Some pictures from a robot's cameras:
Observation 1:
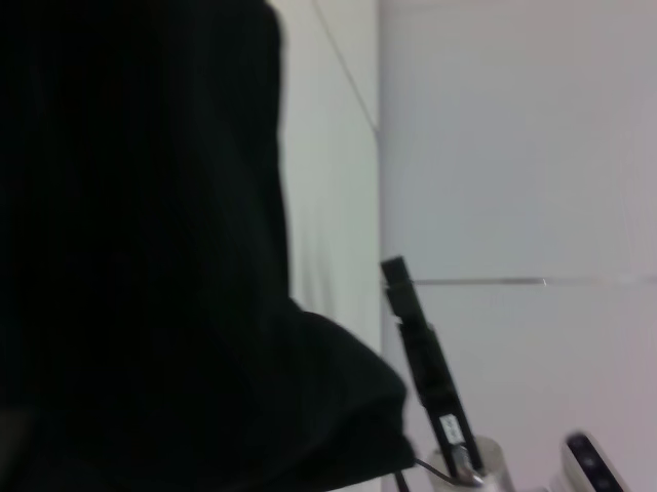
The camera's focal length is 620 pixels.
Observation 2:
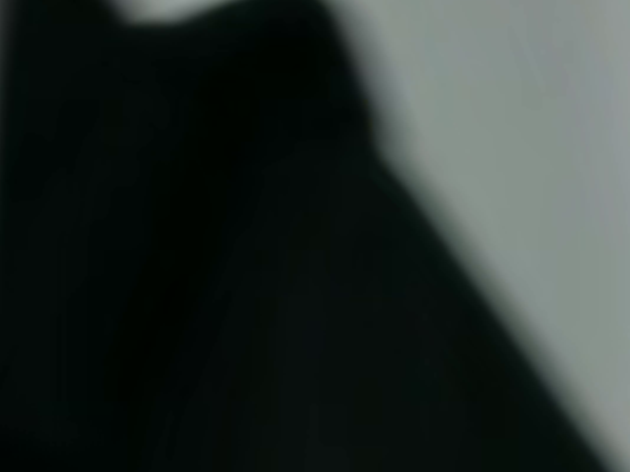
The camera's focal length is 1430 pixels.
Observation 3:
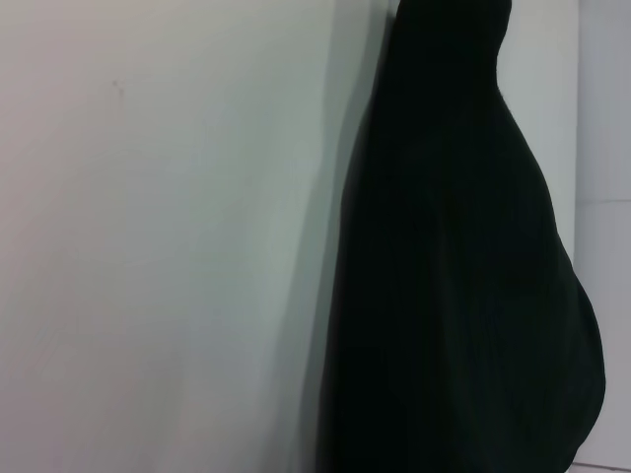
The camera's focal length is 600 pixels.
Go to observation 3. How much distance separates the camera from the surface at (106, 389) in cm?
11.9
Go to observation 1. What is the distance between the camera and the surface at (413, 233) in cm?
81.7
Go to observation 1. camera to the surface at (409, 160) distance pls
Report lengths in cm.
83.0
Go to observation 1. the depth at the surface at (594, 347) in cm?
74.4
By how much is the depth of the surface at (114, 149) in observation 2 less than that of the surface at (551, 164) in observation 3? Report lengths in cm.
39.6
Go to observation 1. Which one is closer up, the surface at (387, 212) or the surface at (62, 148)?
surface at (62, 148)
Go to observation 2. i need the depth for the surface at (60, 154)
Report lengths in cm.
27.4
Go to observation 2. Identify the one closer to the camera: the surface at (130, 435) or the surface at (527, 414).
surface at (130, 435)
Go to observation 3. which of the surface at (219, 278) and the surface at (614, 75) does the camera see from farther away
surface at (614, 75)
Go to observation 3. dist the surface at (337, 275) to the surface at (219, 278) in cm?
6.7
